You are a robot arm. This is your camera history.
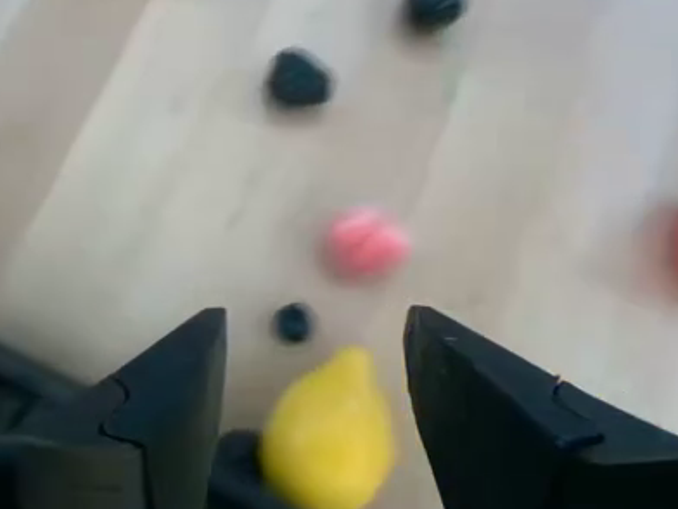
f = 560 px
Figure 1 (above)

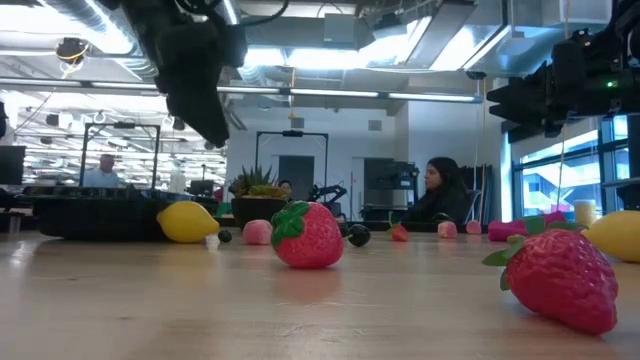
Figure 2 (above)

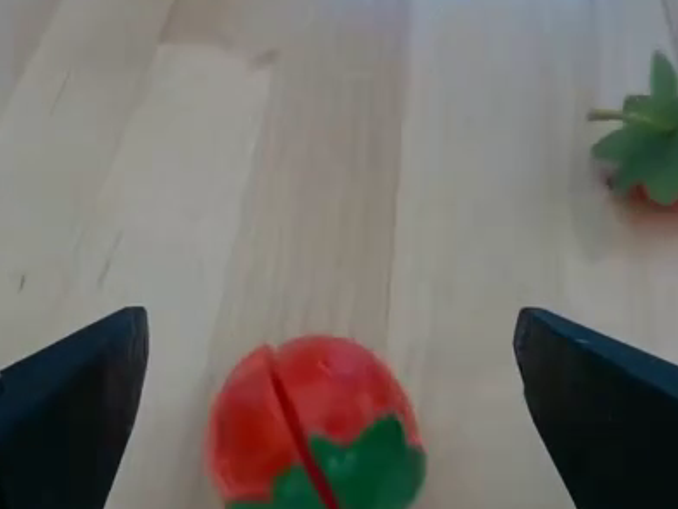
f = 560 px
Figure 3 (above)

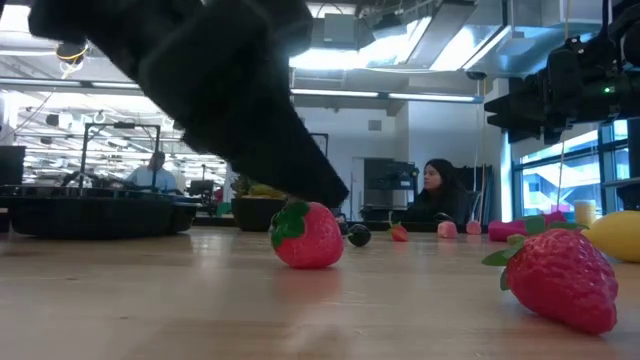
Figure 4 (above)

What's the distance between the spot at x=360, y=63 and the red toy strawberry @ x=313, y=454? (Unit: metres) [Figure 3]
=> 0.152 m
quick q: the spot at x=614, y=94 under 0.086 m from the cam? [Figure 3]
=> No
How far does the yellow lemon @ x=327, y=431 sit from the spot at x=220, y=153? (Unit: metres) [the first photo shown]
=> 0.119 m
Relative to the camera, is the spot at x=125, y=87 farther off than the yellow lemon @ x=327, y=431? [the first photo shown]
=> Yes
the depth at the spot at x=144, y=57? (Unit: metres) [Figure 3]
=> 0.205 m
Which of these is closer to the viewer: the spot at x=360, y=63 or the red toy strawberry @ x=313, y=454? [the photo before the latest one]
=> The red toy strawberry @ x=313, y=454
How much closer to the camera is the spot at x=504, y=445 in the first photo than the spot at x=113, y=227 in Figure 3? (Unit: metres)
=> 0.095 m
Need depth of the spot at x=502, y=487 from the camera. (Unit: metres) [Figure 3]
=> 0.144 m
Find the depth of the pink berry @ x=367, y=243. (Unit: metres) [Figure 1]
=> 0.217 m
